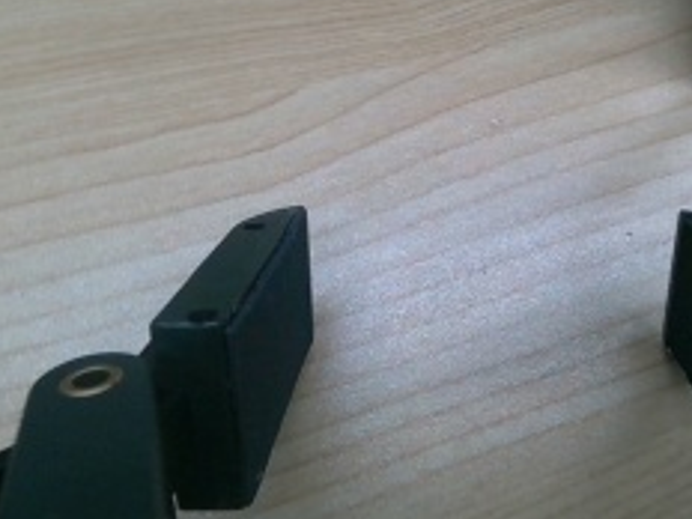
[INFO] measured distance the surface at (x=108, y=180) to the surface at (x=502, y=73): 8.1 centimeters
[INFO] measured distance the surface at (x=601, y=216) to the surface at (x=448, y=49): 5.0 centimeters
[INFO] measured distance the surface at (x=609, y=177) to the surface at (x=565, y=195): 1.0 centimeters
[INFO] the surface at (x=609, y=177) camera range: 11.9 centimeters
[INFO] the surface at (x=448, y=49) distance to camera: 13.6 centimeters
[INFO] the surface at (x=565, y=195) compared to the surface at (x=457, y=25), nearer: The surface at (x=565, y=195)
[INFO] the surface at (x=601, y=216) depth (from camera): 11.6 centimeters
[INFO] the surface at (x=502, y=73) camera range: 13.2 centimeters
